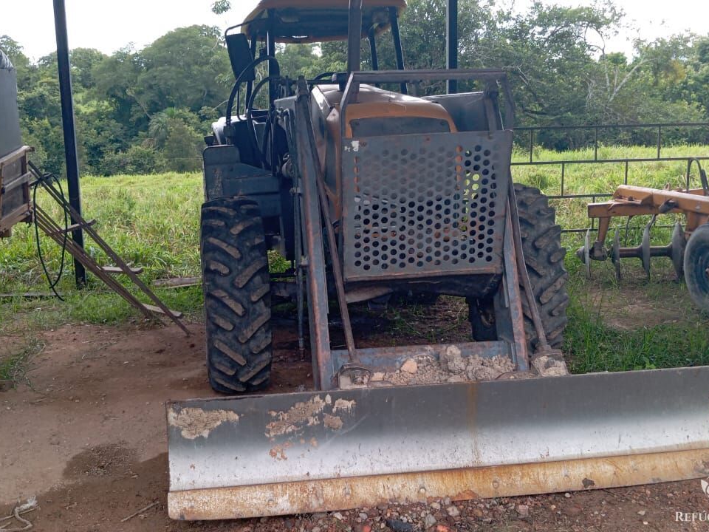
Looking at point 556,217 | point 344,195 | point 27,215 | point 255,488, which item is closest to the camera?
point 255,488

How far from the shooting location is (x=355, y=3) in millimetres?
4011

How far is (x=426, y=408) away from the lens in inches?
126

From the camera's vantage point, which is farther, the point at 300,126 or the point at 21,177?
the point at 21,177

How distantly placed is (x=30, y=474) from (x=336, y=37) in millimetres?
3825

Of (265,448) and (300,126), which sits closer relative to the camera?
(265,448)

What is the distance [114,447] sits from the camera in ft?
13.1

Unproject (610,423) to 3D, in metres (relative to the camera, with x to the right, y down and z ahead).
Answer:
(1.05, 0.65, 3.27)

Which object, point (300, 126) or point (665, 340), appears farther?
point (665, 340)

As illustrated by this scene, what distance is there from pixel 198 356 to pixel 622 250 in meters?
3.81

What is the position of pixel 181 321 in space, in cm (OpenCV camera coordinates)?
(-145, 47, 651)

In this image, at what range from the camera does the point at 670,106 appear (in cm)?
2431

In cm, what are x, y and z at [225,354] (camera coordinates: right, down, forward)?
(-69, 47, 415)

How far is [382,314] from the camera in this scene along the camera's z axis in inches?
249

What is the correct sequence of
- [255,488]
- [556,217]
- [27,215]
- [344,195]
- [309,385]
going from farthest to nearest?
[556,217] > [27,215] > [309,385] > [344,195] > [255,488]

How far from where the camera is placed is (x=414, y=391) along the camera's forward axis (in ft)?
10.4

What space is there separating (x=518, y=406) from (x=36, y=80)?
28.9 meters

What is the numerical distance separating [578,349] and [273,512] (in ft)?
9.00

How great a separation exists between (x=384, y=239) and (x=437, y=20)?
1697cm

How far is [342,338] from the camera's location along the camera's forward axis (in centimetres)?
560

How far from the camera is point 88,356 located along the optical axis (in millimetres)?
5675

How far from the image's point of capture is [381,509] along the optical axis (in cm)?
309

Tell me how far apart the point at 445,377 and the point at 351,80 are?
1.42 meters
